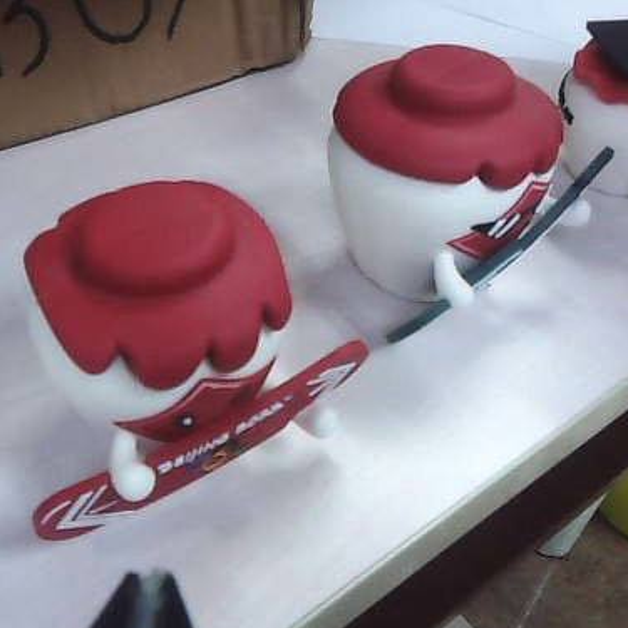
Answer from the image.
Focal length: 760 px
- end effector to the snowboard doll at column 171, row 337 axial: 74 millimetres
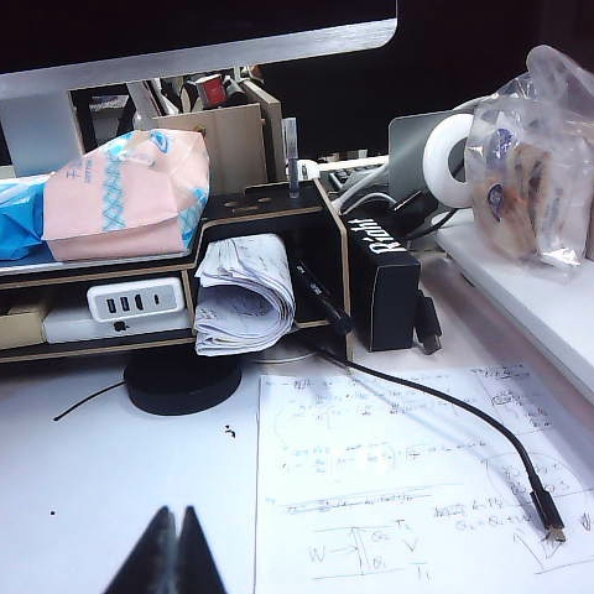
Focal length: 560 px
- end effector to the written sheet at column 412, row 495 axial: 168 millimetres
